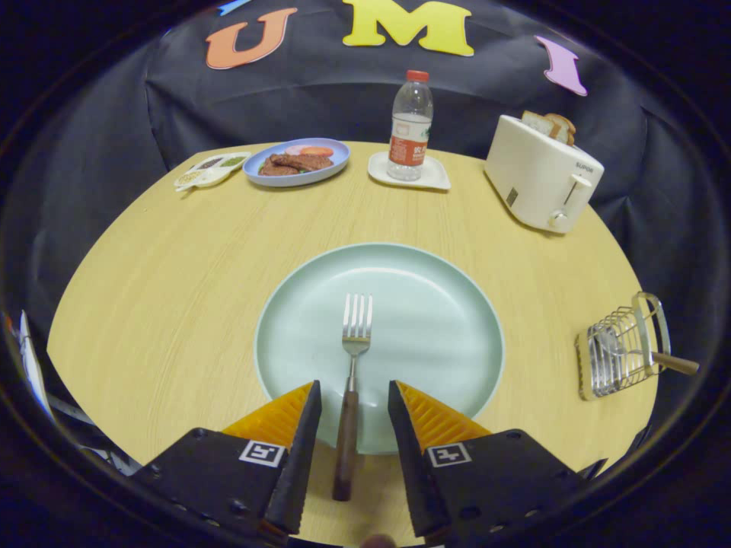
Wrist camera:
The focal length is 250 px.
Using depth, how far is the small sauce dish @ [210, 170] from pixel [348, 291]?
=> The real-world distance between the small sauce dish @ [210, 170] and pixel [348, 291] is approximately 0.453 meters.
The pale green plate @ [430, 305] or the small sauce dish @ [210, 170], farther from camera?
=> Comparing the small sauce dish @ [210, 170] and the pale green plate @ [430, 305], the more distant object is the small sauce dish.
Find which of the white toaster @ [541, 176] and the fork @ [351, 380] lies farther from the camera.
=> Seen from the camera, of the white toaster @ [541, 176] and the fork @ [351, 380] the further one is the white toaster.
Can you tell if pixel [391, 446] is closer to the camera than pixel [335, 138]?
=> yes
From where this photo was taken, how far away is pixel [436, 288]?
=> The camera is separated from pixel [436, 288] by 0.230 meters.
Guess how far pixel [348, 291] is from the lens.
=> The z-distance from the camera to pixel [348, 291] is 0.225 meters.
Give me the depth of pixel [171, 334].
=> The z-distance from the camera to pixel [171, 334] is 0.186 meters.
